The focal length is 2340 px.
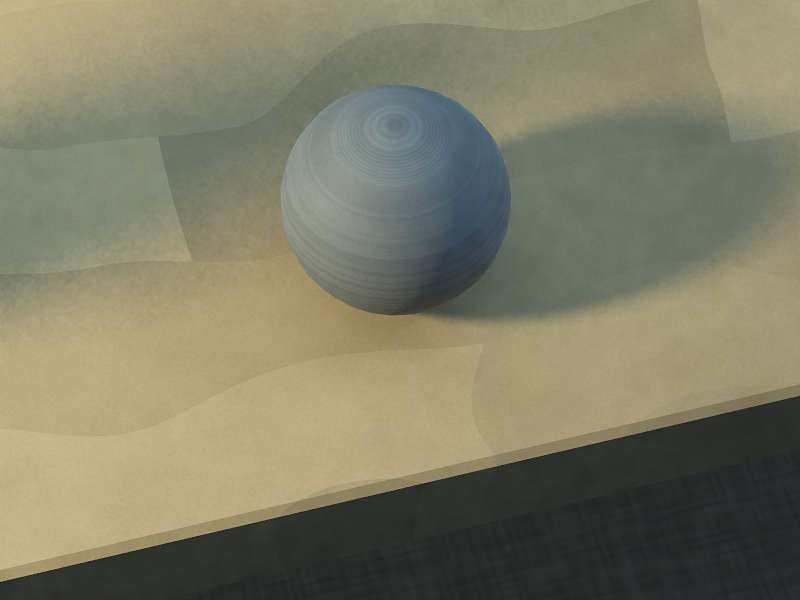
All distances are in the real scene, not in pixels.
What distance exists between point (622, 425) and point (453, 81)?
0.118m

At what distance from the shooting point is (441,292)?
564 millimetres

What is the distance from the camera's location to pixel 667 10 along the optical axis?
0.651 meters

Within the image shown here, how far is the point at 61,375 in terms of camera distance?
0.582 m

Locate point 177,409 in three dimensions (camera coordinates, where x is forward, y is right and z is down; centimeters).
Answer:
(57.6, -5.5, 2.7)

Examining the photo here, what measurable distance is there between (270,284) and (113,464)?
6.5 centimetres

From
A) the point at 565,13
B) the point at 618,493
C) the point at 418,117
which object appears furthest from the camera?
the point at 618,493

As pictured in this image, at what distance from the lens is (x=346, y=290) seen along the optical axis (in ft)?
1.850

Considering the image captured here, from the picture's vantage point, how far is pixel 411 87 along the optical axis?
0.569 metres

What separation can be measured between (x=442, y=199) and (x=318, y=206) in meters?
0.030

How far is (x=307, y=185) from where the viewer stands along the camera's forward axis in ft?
1.829

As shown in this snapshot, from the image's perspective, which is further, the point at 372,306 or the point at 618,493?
the point at 618,493

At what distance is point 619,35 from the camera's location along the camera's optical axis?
2.117 ft

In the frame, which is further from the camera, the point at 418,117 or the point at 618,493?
the point at 618,493

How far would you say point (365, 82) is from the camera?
0.637m

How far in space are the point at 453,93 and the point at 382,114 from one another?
0.081 meters

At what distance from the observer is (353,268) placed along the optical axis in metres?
0.557

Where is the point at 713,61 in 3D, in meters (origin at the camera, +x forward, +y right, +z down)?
(0.639, 0.086, -0.065)

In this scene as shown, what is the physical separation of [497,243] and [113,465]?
10.7cm

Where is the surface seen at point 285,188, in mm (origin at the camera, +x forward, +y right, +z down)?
(567, -28, -27)

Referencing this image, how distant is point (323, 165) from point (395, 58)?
0.095m

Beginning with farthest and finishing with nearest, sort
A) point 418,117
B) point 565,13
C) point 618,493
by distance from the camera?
point 618,493 → point 565,13 → point 418,117
